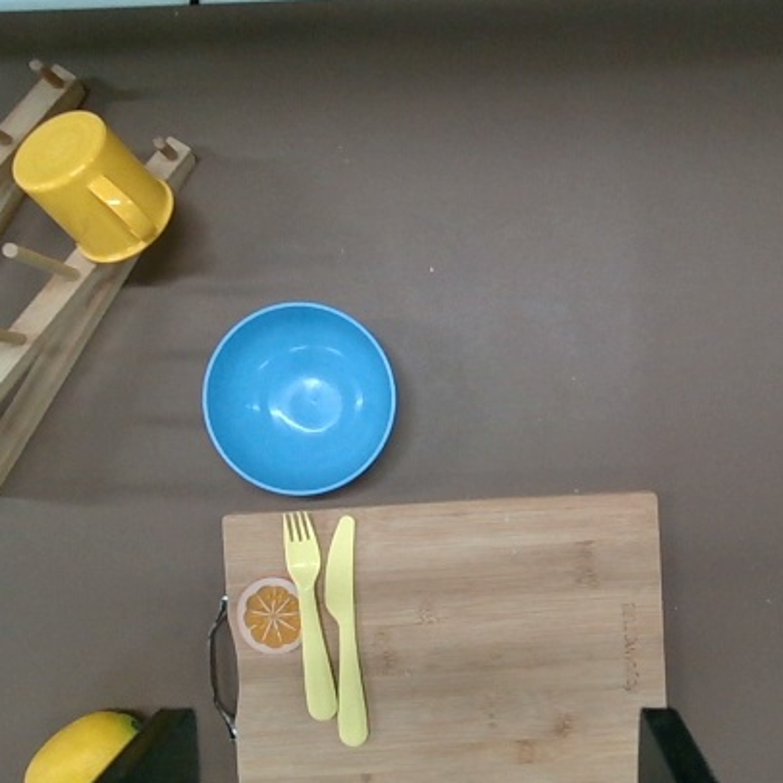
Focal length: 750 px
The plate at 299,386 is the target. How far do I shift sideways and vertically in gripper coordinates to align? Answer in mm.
In the end effector's frame, pointing the fingers straight at the plate at 299,386 calls for a shift of 117mm to the left and 69mm up.
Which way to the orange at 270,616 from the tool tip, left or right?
The orange at 270,616 is positioned to the gripper's left.
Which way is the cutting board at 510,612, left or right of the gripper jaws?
The cutting board at 510,612 lies to the gripper's right.
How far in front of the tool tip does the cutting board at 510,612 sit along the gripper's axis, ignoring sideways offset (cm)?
Along the gripper's pointing direction, the cutting board at 510,612 lies ahead of the fingertips by 39.6cm.
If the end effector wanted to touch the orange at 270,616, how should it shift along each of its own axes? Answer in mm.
The hand-frame displacement from the fingertips to the orange at 270,616 is 138mm to the left, 104mm down and 391mm forward.
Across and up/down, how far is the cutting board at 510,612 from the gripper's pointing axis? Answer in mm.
To center the cutting board at 510,612 on the tool axis, the gripper moves 42mm to the right and 102mm down.
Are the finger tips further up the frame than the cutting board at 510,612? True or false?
False.
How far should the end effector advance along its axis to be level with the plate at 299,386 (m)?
The forward distance from the fingertips along the tool axis to the plate at 299,386 is 0.409m.
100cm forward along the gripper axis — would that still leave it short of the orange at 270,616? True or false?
False
